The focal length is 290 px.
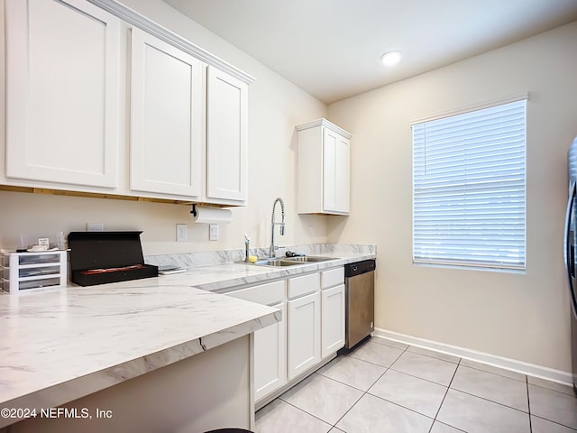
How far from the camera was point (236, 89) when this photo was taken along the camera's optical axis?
6.72 feet

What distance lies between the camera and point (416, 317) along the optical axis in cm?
288

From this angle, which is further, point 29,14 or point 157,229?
point 157,229

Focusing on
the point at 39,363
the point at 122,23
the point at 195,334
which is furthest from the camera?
the point at 122,23

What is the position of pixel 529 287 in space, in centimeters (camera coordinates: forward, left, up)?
(232, -196, -57)

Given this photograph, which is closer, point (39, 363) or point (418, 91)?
point (39, 363)

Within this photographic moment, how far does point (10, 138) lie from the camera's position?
1138mm

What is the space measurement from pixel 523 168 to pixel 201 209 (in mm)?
2598

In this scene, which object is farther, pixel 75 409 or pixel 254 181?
pixel 254 181

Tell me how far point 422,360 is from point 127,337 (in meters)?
2.58

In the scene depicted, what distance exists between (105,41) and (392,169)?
264 cm

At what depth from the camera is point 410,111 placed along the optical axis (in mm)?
2961

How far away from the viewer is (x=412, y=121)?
2.94 m

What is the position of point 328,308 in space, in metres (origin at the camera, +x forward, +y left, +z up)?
(2.39, -0.34, -0.76)

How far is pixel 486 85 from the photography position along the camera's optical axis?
255 centimetres

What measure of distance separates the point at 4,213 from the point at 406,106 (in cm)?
325

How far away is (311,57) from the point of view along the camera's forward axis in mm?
2645

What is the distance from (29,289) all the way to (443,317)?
3068mm

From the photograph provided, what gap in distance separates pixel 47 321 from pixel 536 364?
3172 millimetres

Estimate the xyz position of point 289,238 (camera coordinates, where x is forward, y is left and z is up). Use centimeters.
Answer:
(300, -1, -23)

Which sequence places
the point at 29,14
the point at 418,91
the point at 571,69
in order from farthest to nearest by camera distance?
the point at 418,91, the point at 571,69, the point at 29,14

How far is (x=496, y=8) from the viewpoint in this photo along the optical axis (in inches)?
79.3

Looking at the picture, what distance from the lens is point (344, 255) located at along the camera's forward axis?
117 inches
